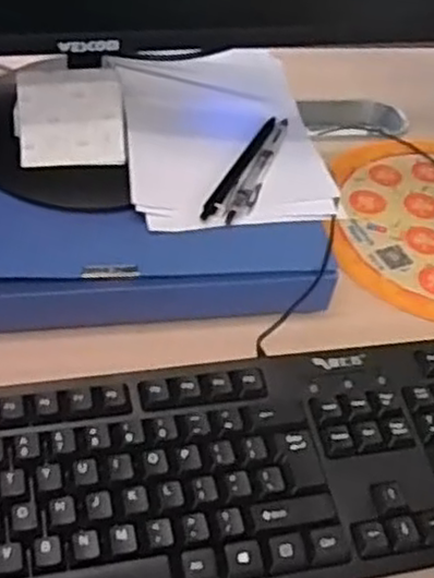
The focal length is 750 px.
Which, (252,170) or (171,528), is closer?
(171,528)

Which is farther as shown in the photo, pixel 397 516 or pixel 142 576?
pixel 397 516

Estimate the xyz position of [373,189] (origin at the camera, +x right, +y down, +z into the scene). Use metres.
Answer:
(0.134, -0.086, 0.655)

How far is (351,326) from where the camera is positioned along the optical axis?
0.535 m

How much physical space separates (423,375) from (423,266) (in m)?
0.137

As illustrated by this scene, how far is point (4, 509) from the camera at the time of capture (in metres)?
0.378

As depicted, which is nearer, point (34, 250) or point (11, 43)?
point (34, 250)

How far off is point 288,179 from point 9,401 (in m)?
0.274

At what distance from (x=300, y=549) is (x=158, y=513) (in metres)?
0.077

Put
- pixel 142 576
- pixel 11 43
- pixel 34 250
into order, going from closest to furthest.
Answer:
pixel 142 576, pixel 34 250, pixel 11 43

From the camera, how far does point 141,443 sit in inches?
16.31

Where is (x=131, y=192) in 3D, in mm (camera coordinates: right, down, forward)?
(-61, -68, 531)

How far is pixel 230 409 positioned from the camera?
1.434 feet

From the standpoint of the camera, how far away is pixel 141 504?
393 millimetres

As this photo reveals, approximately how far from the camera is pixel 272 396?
0.449m

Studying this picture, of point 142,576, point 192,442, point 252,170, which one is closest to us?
point 142,576

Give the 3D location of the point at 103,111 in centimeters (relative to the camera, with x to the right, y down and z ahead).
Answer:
(-8.6, -13.3, 56.2)

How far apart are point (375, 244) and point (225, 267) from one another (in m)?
0.150

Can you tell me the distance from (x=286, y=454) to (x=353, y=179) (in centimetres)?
31.1

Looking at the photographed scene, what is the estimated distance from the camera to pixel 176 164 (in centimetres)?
56.1

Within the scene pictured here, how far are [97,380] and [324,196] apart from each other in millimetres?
232

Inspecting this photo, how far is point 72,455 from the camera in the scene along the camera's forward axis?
40.3 centimetres

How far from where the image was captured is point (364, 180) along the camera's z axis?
2.171 feet
